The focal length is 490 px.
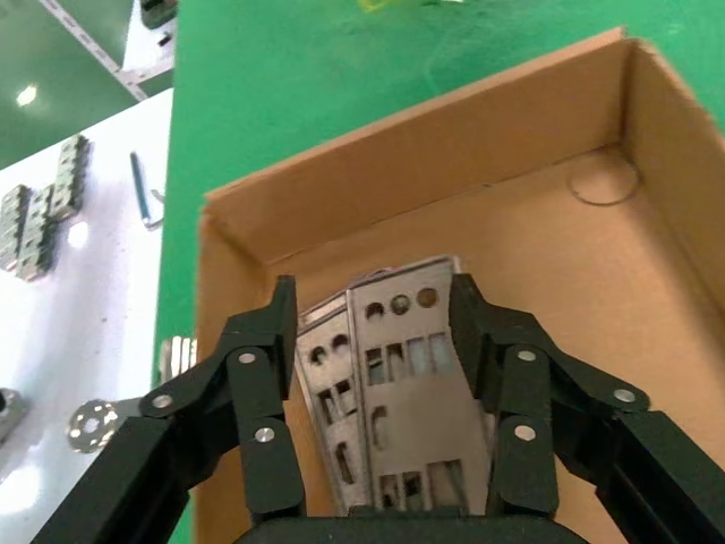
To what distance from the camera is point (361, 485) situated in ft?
0.574

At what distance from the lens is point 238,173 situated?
288mm

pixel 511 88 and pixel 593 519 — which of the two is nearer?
pixel 593 519

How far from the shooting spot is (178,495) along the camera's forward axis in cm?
10.1

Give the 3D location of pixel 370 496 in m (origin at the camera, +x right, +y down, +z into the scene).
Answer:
(0.003, 0.078, 0.170)

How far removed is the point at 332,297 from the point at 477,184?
82mm

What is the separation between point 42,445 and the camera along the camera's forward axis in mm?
396

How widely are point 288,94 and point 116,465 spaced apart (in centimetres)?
26.3

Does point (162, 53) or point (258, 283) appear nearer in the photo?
point (258, 283)

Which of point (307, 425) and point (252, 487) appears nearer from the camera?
point (252, 487)

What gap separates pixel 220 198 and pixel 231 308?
4.7cm

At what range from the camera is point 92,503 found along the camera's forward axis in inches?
3.10

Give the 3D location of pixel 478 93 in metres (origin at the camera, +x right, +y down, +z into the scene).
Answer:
(0.043, -0.066, 0.185)

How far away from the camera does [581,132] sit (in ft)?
0.677

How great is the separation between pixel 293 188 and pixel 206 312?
6.3cm

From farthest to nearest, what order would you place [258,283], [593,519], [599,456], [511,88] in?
1. [258,283]
2. [511,88]
3. [593,519]
4. [599,456]

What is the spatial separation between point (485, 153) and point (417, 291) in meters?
0.065

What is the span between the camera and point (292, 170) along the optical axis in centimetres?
20.1

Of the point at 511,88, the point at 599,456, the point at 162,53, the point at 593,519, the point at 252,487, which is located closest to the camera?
the point at 252,487

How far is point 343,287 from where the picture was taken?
0.745 ft

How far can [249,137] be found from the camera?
0.984ft

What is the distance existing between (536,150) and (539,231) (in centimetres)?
3.5

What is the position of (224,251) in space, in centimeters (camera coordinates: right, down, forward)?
(-6.1, -0.9, 21.4)
